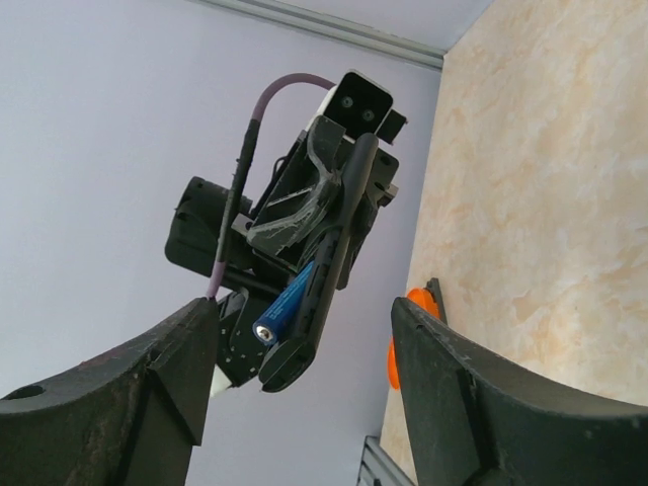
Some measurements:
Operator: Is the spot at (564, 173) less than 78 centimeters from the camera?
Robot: Yep.
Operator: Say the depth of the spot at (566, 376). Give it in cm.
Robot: The camera is 36.2 centimeters from the spot at (566, 376).
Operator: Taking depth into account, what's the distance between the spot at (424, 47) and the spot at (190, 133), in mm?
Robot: roughly 470 millimeters
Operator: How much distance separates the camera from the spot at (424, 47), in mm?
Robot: It's 841 millimeters away.
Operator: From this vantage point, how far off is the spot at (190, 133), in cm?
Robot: Depth: 77.0 centimeters.
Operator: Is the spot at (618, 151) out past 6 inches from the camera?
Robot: Yep.
